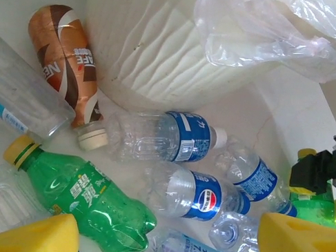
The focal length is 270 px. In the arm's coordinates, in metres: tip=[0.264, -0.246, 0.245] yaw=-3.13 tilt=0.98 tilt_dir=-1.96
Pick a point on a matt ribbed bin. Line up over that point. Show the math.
Matt ribbed bin: pixel (149, 44)
Spot straight below the gripper: (57, 242)
Error right in the image ~ 0.036 m
Error up in the image ~ 0.165 m
Image right, in the arm's axes = (cos(yaw), sin(yaw)) = (cos(-3.13), sin(-3.13)) = (-1.000, -0.012)
Image up, in the arm's axes = (-sin(yaw), cos(yaw)) = (0.012, -1.000)
Move = error right * image right + error up * image up = 0.036 * (-1.000, -0.012) + 0.165 * (0.012, -1.000) = (-0.034, -0.165) m
Goal = tip + move = (0.264, -0.246) + (-0.034, -0.165) = (0.230, -0.411) m
Distance to move = sqrt((-0.034)**2 + (-0.165)**2) = 0.168 m
Lined up before moving (within 0.02 m)? 0.168 >= 0.02, so no
